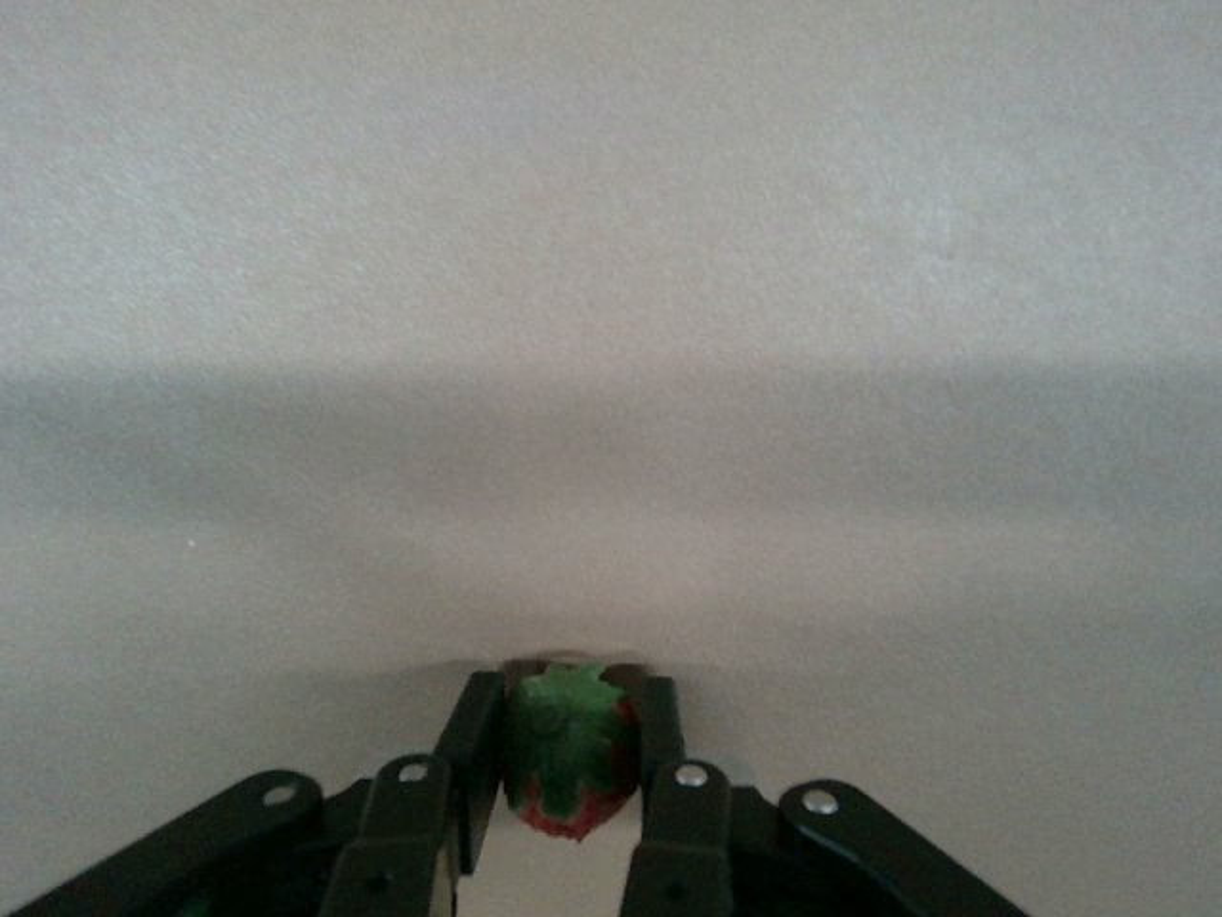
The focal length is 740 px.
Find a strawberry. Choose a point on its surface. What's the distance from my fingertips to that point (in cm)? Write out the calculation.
Where the fingertips would meet: at (570, 746), depth ≈ 16.4 cm
Strawberry: at (566, 772), depth ≈ 14.1 cm
Ahead = object depth − fingertip depth = 14.1 − 16.4 = -2.3 cm
Right of the fingertips ≈ 0.1 cm
Down from the fingertips ≈ -0.4 cm
Total distance = √(ahead² + right² + down²) = √((-2.3)² + 0.1² + (-0.4)²) = 2.3 cm
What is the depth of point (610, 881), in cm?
16.7
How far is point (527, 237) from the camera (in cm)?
14.3
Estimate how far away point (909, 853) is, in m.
0.098
